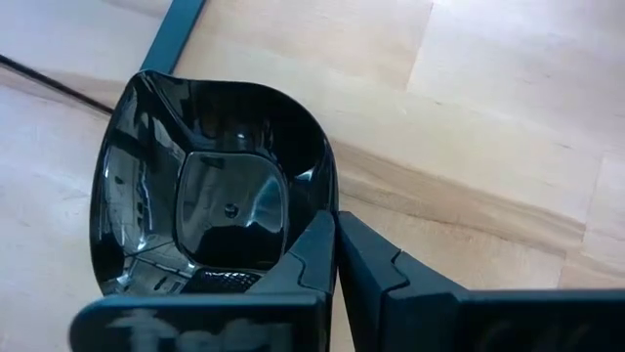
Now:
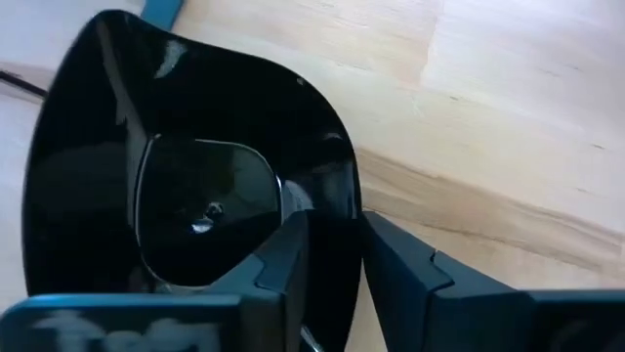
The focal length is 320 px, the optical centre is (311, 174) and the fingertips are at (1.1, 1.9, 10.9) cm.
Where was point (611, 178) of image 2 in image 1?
[576, 174]
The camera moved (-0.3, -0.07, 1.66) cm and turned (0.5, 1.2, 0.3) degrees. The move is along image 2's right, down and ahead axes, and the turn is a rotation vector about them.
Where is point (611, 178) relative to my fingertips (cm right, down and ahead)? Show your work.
Same point in image 1: (576, 174)
Lens distortion: small
Corrected for the turn = (576, 174) rotated by (-0.5, -1.2, -0.3) degrees = (565, 175)
Disparity in x = 565 - 611 = -46 px
Pixels from centre = 565 - 311 = 254 px
Depth = (focal length * move right - pixels from centre * move ahead) / disparity = (320 * (-0.3) - 254 * 1.66) / (-46) = (-96 - 421.64) / (-46) = -517.64 / (-46) = 11.3 cm
Right of the camera: about 10.8 cm
Down from the camera: about 0.1 cm
Offset = (right, down, depth) - fingertips = (10.8, 0.1, 11.3) - (1.1, 1.9, 10.9) = (9.7, -1.8, 0.4) cm
Is that point where the fingertips would close? no
